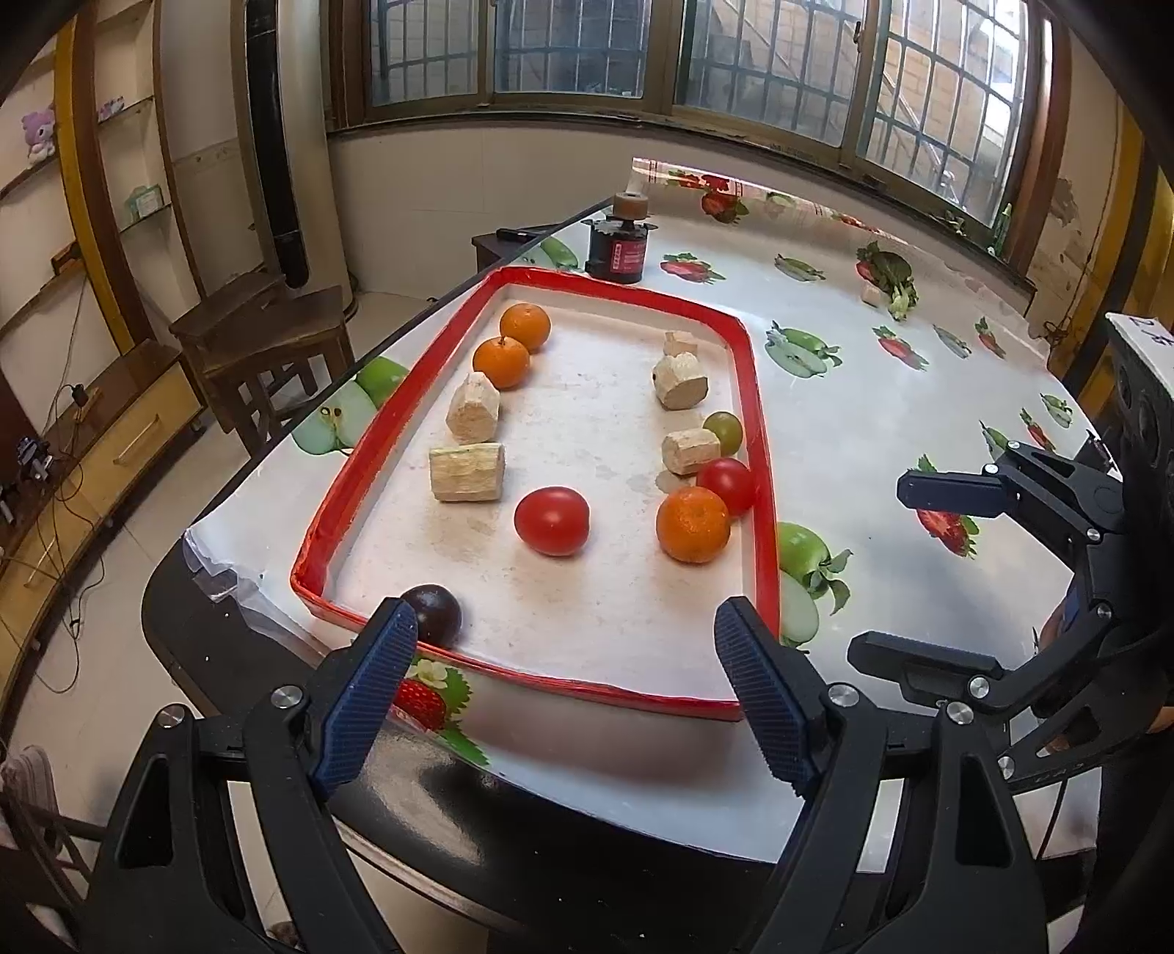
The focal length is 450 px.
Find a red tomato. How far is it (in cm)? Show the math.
Location: (552, 519)
Opposite edges: (513, 522), (590, 522)
Span in pixels = 590 - 513 = 77 px
True span ≈ 3.4 cm
Depth = focal length · true span / span in pixels = 450 · 3.4 / 77 = 19.9 cm
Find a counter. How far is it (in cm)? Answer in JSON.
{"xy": [881, 412], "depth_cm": 31.8}
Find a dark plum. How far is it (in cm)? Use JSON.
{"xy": [434, 613], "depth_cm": 16.8}
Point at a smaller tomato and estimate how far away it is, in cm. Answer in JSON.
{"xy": [727, 485], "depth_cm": 21.9}
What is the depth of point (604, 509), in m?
0.233
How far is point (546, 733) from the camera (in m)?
0.158
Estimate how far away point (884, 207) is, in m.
0.935
